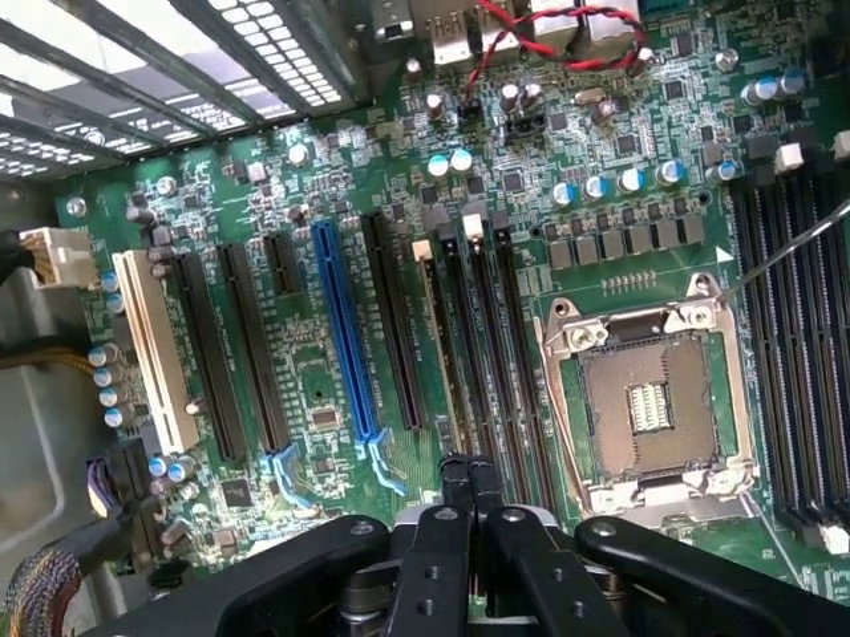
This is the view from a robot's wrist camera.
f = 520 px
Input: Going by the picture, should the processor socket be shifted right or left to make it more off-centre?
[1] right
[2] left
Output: 1
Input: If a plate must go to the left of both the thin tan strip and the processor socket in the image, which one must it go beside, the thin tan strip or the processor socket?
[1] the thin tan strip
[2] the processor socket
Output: 1
